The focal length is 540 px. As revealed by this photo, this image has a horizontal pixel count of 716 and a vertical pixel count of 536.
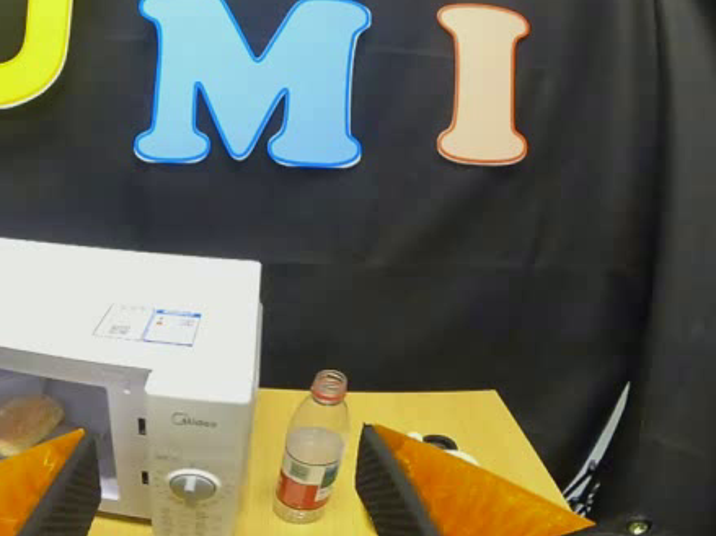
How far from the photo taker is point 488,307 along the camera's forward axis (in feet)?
2.974

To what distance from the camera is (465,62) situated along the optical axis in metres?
0.775

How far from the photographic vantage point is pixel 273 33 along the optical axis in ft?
2.258

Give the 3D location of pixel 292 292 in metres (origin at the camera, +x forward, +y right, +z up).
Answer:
(0.825, -0.102, -0.045)

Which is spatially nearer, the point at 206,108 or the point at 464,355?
the point at 206,108

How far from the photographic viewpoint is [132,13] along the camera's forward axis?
24.63 inches

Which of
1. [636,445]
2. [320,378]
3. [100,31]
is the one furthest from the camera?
[636,445]

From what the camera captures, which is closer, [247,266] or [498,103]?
[247,266]

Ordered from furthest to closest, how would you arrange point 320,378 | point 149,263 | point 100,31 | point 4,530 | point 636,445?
point 636,445 > point 100,31 > point 149,263 > point 320,378 > point 4,530

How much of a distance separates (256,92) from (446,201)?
356 mm

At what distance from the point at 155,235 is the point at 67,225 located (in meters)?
0.143

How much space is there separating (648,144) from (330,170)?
0.604 meters

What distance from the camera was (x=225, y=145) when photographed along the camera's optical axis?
0.731 m

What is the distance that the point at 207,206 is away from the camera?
2.475 feet

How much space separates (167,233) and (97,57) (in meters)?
0.327

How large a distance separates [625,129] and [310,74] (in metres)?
0.592

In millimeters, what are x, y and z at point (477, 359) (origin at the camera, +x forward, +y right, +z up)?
(939, 225, -190)

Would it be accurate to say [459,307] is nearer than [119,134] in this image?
No

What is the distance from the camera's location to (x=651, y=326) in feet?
2.638

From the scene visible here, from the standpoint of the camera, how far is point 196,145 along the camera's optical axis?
2.364 ft

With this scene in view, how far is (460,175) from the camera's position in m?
0.828

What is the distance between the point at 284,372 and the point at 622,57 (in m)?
0.884

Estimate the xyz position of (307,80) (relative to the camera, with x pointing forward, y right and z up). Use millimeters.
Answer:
(729, -65, 315)
